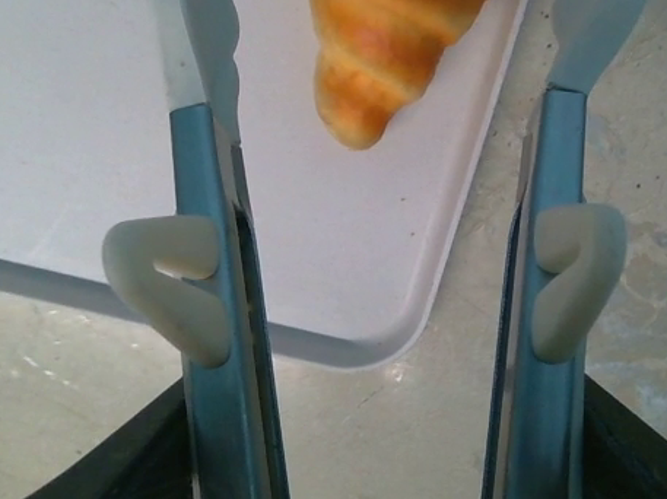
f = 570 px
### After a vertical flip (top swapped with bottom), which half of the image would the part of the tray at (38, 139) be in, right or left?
left

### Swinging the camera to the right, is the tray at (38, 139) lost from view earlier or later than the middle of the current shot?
earlier

